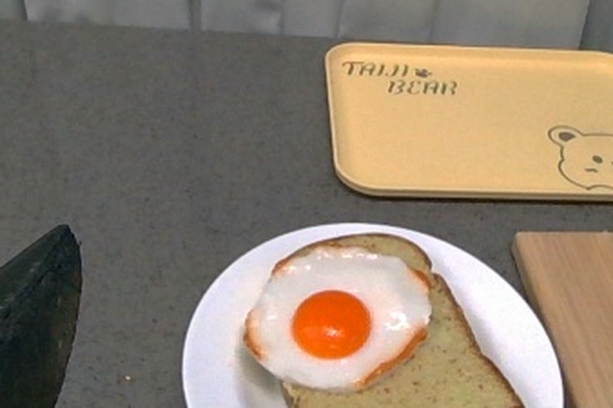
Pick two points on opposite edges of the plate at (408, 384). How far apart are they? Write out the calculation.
Physical size ≈ 19.2 cm
Edges: (184, 384), (561, 384)
Size in pixels = 561 - 184 = 377 px
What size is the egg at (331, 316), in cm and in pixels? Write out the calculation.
Physical size ≈ 8.7 cm
Edges: (259, 297), (421, 340)
Size in pixels = √((421 - 259)² + (340 - 297)²) = 168 px
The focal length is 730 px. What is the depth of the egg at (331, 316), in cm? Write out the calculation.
Distance from the camera = focal length · physical size / size in pixels = 730 · 8.7 / 168 = 37.8 cm
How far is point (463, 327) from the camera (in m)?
0.362
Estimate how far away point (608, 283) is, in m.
0.463
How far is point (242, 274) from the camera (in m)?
0.419
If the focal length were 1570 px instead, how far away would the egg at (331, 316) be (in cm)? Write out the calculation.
Distance from the camera = focal length · physical size / size in pixels = 1570 · 8.7 / 168 = 81.3 cm
